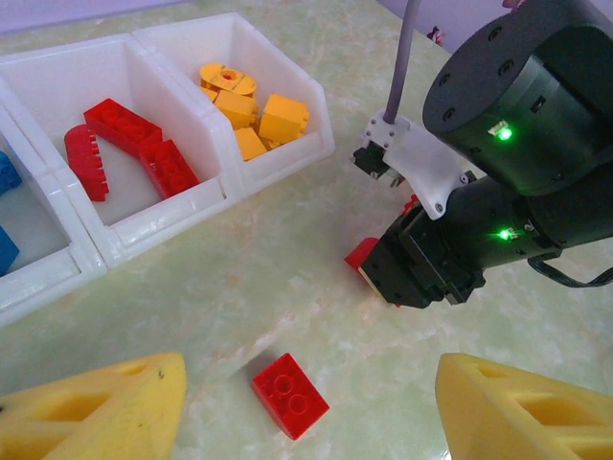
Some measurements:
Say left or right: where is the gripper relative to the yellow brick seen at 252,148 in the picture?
right
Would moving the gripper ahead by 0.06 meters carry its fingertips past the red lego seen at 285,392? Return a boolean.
False
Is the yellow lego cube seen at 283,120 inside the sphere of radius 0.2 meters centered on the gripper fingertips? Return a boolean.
False
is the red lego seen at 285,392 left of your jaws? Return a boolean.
True
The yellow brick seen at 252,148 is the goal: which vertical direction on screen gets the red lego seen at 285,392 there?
up
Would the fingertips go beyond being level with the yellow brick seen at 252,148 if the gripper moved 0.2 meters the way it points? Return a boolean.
False
